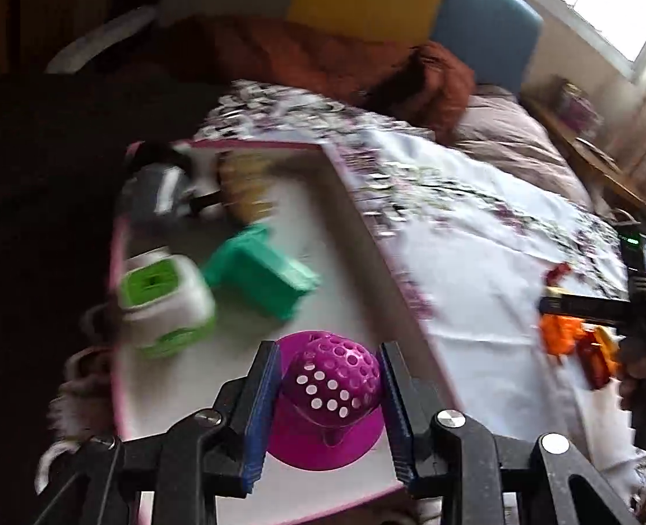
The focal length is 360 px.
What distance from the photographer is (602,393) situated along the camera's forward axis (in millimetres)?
289

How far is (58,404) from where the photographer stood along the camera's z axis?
155 millimetres

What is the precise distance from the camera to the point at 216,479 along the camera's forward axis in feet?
0.211

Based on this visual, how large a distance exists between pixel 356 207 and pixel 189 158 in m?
0.141

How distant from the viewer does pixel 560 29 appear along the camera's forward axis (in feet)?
3.203

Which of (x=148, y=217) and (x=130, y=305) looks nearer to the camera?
(x=130, y=305)

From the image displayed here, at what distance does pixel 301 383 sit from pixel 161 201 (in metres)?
0.179

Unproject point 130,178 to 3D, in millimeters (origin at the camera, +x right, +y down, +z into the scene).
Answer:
(-144, -62, 235)

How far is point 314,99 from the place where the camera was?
448 mm

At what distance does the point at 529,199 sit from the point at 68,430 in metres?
0.639

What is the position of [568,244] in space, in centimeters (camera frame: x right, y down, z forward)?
(38.9, -2.6, 47.0)

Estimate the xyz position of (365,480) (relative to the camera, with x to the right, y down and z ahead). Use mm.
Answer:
(24, 129, 181)

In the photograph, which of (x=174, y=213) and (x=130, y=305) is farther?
(x=174, y=213)

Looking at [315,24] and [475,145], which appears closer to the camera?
[475,145]

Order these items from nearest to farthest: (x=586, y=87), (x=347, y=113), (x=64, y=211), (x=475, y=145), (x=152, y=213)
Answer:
(x=152, y=213)
(x=64, y=211)
(x=347, y=113)
(x=475, y=145)
(x=586, y=87)

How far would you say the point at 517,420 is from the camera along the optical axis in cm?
23.6

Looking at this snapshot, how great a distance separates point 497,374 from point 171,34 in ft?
2.981

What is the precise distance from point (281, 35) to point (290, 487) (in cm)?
82.0

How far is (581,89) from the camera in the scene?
114.9 centimetres

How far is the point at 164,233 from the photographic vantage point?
0.235 m

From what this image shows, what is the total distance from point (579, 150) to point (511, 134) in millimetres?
476

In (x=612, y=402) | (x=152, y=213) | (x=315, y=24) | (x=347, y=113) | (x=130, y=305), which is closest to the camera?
(x=130, y=305)

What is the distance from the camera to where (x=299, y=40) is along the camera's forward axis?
703 mm
